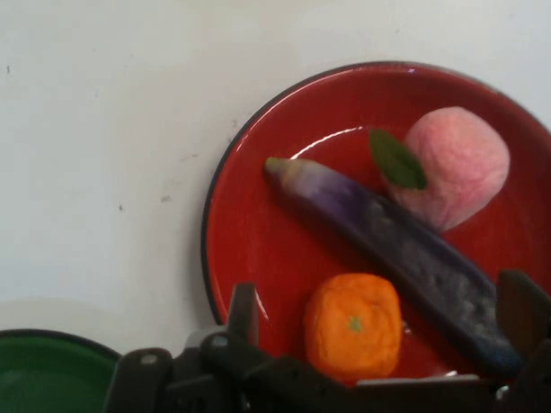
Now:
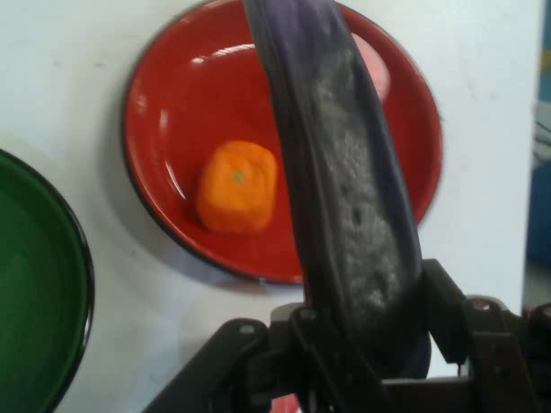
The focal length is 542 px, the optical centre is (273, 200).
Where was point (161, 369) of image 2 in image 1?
out of view
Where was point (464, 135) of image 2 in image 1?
out of view
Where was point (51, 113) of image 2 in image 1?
[123, 268]
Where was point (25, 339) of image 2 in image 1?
out of view
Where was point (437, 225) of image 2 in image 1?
out of view
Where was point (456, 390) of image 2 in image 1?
on the gripper
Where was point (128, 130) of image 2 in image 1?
[213, 283]
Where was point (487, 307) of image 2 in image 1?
out of view
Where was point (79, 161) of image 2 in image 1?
[163, 319]
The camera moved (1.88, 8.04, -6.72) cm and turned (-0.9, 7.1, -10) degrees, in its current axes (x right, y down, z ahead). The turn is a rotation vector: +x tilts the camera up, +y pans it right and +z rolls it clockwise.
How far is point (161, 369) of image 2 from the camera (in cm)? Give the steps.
In image 1: out of view, so can't triangulate
Depth ~ 36.2 cm
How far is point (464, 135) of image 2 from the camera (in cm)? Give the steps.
In image 1: out of view, so can't triangulate
Depth ~ 47.1 cm
